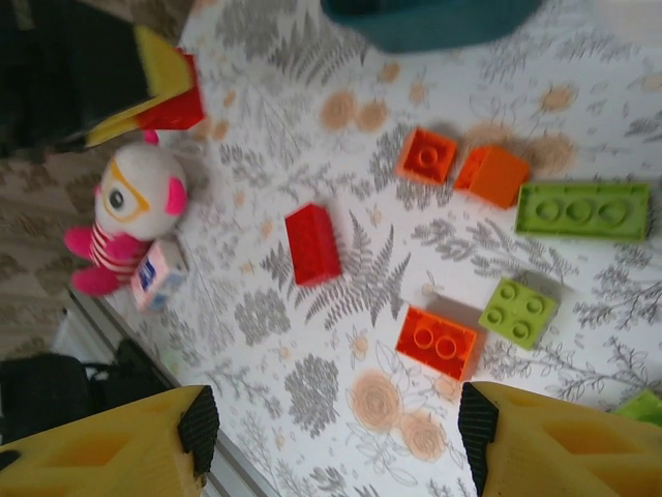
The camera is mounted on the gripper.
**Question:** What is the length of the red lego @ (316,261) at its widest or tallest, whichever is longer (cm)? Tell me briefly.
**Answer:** I'd guess 6.6 cm.

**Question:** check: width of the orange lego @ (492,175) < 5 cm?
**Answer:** Yes.

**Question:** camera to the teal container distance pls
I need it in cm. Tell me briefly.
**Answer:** It's 26.9 cm away.

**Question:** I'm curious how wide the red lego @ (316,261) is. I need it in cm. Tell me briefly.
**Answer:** I'd estimate 3.7 cm.

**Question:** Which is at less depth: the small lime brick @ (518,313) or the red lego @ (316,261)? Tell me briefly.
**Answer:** Going with the small lime brick.

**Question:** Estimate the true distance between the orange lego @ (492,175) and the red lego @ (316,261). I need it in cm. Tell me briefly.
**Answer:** Best guess: 14.5 cm.

